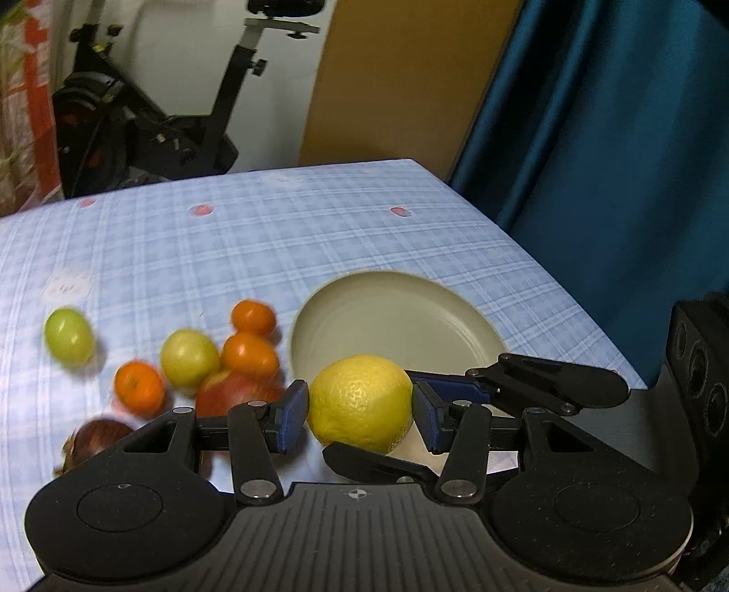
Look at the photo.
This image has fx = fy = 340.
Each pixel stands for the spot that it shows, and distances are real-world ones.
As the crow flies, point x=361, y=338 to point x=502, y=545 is 23 cm.
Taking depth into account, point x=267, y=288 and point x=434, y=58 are 49 cm apart.
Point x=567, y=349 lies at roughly 33 cm from the camera.
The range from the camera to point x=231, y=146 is 90 cm.
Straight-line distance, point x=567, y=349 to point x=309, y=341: 29 cm.
